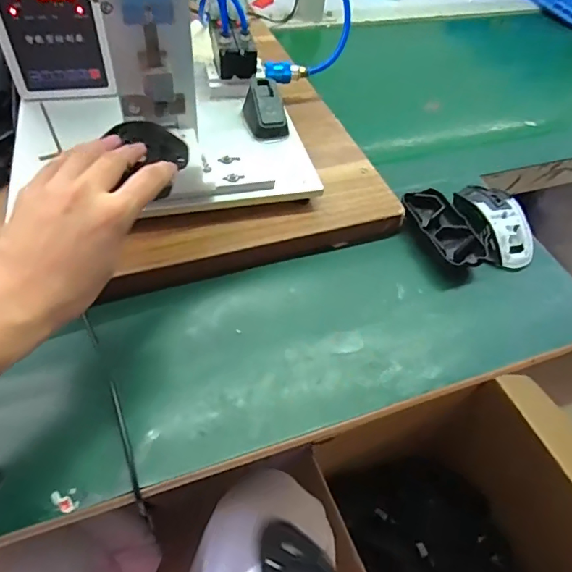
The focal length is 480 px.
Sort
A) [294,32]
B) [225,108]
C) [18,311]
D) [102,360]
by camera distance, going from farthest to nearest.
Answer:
[294,32], [225,108], [102,360], [18,311]

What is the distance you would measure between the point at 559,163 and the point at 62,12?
2.136 feet

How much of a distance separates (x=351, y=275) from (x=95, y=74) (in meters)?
0.373

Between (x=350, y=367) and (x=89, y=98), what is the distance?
0.436 meters

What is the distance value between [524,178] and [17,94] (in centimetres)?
65.7

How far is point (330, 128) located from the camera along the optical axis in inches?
24.70

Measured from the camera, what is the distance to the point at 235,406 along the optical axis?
39.6 cm

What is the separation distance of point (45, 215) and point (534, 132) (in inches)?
27.15

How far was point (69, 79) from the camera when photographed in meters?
0.544

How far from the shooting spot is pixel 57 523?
1.090 ft

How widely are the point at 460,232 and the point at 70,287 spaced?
1.286 feet

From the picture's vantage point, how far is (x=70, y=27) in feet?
1.666

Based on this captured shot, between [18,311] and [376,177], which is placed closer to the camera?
[18,311]

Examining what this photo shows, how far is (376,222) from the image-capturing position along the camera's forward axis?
0.519 m

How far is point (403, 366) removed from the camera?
0.434 metres

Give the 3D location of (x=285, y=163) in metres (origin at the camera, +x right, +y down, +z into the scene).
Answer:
(0.000, -0.131, 0.513)

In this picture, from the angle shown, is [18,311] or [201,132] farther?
[201,132]

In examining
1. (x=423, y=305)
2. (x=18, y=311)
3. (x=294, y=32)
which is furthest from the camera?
(x=294, y=32)

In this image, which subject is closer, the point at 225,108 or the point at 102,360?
the point at 102,360

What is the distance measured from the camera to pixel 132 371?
41.2 cm

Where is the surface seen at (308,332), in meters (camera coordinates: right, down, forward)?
(0.021, 0.044, 0.448)

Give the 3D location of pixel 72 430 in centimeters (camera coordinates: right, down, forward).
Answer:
(-17.7, 12.0, 39.5)

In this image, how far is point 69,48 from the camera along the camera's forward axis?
52.5cm
